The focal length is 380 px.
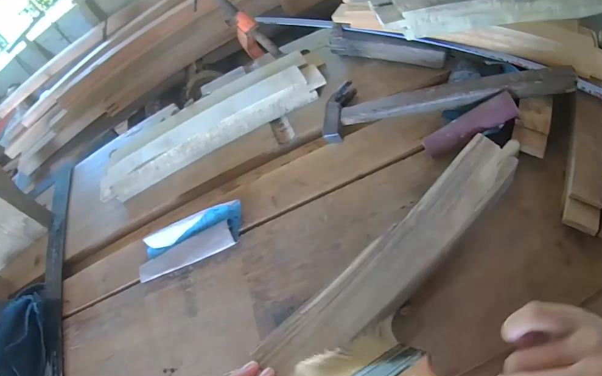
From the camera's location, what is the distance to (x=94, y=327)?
1.176 ft

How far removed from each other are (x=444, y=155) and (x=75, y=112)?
765 mm

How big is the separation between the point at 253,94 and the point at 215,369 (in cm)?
30.5

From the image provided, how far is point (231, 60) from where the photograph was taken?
2.570 ft

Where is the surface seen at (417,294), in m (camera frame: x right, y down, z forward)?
(0.097, 0.083, 0.285)

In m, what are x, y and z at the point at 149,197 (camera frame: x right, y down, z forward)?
(-0.190, 0.009, 0.444)

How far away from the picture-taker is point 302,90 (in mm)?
428

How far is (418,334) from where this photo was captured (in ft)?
0.880

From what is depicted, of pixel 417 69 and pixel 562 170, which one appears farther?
pixel 417 69

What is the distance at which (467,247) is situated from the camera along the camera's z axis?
29.5 cm

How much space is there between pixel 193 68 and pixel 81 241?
44.4 cm

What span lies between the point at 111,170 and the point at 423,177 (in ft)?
1.234

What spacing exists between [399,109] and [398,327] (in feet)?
0.697

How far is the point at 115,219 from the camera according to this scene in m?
0.446

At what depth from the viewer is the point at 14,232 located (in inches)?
17.76

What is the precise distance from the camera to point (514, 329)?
0.551 feet

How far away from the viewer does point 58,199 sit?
0.517m

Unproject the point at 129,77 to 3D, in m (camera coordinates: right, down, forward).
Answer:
(-0.365, -0.253, 0.734)

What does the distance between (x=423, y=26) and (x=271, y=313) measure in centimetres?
31.5
